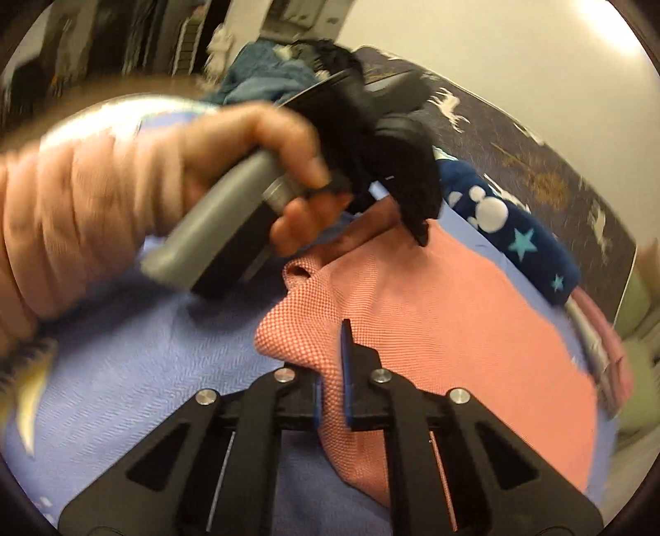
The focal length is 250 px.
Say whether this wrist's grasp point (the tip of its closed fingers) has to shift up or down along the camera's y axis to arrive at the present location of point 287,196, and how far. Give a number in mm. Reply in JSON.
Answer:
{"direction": "up", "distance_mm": 67}

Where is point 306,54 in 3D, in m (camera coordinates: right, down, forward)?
(-0.114, -0.970, 0.893)

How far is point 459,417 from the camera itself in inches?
2.19

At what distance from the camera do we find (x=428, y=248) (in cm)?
22.4

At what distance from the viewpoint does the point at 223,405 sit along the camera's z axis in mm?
66

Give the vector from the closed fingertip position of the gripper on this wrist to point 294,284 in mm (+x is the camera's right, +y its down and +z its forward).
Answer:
(-21, -24, 11)

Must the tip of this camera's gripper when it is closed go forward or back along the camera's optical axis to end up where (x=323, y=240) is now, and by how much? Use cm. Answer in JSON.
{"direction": "forward", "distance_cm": 6.8}

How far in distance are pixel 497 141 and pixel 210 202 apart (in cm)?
122.2

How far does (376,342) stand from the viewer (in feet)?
0.43

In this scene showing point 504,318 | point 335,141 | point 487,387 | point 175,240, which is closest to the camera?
point 175,240

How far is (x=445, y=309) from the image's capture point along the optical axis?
176 mm

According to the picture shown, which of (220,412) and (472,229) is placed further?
(472,229)

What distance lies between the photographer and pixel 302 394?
0.242ft

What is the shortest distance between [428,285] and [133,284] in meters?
0.20

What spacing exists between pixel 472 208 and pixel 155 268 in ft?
1.49

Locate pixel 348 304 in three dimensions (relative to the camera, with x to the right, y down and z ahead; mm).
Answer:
(10, 23, 138)

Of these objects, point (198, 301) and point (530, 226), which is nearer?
point (198, 301)

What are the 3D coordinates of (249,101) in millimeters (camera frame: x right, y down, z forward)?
(-245, -484, 629)

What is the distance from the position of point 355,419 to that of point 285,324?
0.05m

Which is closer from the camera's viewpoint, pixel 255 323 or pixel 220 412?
pixel 220 412

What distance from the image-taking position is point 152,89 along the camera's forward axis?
6.195 ft

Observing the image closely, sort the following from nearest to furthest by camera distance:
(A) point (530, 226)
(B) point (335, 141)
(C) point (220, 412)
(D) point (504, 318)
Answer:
(C) point (220, 412)
(B) point (335, 141)
(D) point (504, 318)
(A) point (530, 226)

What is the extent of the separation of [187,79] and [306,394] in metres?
3.96

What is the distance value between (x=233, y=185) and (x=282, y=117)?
38 millimetres

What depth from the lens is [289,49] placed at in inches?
35.35

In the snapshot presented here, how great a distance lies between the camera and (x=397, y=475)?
0.134ft

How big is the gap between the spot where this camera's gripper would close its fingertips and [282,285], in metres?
0.05
